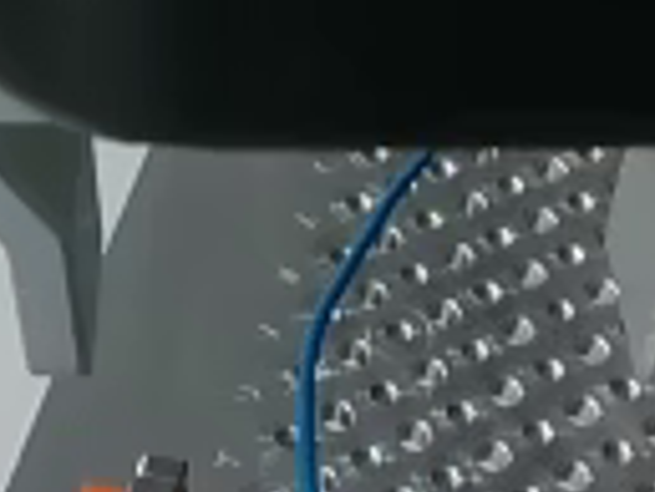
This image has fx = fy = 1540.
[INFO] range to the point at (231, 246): 418 millimetres
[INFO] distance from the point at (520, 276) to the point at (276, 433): 86 millimetres
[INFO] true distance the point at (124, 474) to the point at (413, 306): 91 millimetres
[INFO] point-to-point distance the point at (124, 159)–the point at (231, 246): 44 millimetres
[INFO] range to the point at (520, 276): 424 millimetres
